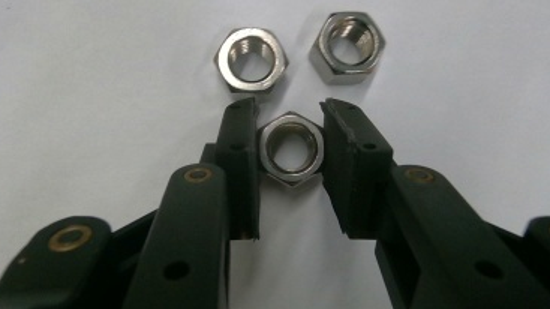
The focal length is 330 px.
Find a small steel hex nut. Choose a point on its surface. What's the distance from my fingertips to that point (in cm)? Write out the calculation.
Where the fingertips would meet: pixel (285, 141), depth ≈ 10.8 cm
Small steel hex nut: pixel (289, 123), depth ≈ 9.6 cm
Forward = object depth − fingertip depth = 9.6 − 10.8 = -1.2 cm
Right of the fingertips ≈ 0.1 cm
Down from the fingertips ≈ -0.5 cm
Distance = √(forward² + right² + down²) = √((-1.2)² + 0.1² + (-0.5)²) = 1.3 cm
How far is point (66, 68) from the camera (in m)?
0.107
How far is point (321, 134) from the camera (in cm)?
9.8
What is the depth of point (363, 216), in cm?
8.4
